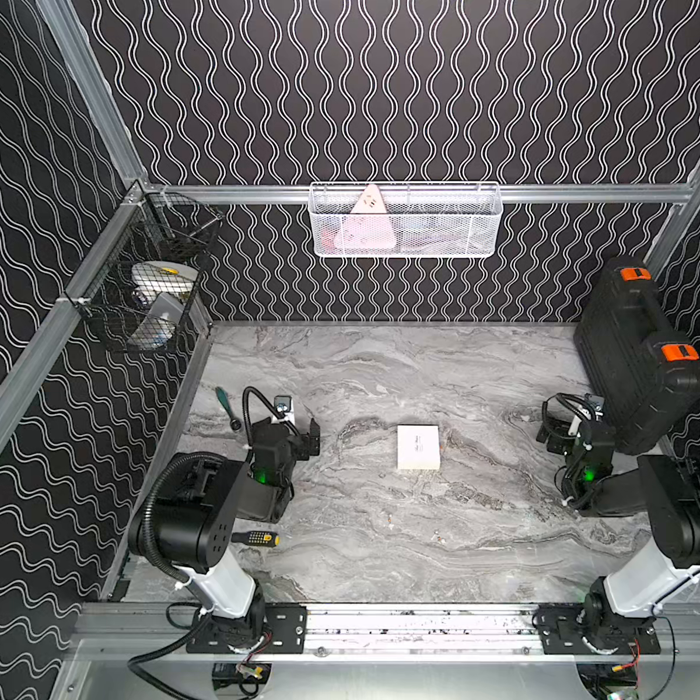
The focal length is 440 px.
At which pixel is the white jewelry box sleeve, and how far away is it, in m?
(419, 447), 0.948 m
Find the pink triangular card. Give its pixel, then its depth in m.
(372, 225), 0.878 m
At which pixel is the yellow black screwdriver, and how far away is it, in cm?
(235, 536), 83.7 cm
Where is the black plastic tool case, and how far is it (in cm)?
(626, 346), 91.6 cm
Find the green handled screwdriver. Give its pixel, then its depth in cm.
(235, 424), 100.7 cm
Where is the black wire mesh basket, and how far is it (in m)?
(144, 291), 0.839 m
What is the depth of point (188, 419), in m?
1.031
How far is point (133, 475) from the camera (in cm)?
94.0
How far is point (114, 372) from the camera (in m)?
0.866
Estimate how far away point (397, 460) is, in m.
0.933
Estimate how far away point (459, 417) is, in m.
1.043
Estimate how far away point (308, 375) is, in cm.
112.3
